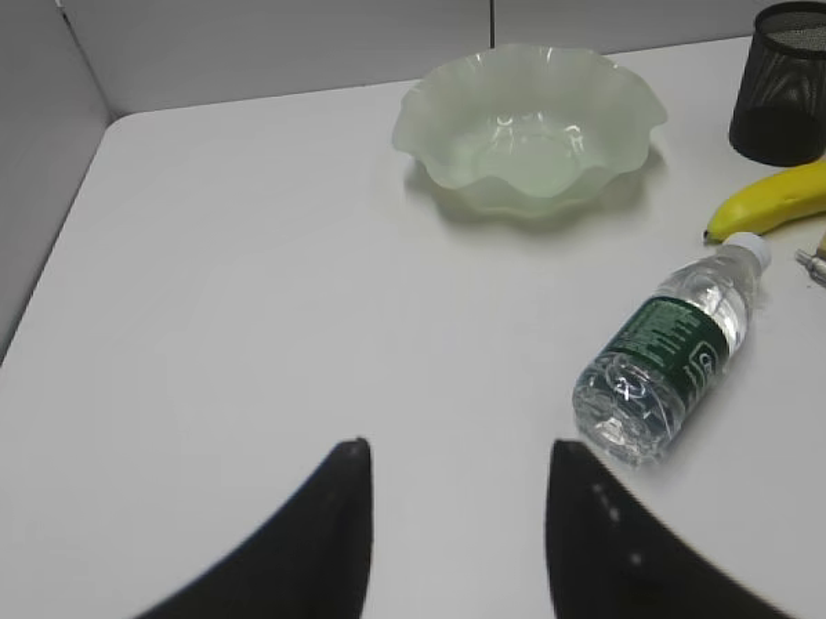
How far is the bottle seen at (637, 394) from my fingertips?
around 26.0 cm

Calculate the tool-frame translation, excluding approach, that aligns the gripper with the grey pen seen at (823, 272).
right: 25.5 cm, down: 7.1 cm

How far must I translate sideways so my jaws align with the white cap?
right: 19.4 cm

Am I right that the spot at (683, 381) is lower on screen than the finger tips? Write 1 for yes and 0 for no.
0

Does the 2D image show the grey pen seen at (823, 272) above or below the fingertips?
above

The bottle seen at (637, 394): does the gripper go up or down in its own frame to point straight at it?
down

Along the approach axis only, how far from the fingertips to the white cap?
around 33.4 cm

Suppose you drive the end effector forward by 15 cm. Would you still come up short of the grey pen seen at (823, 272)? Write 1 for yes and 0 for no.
1

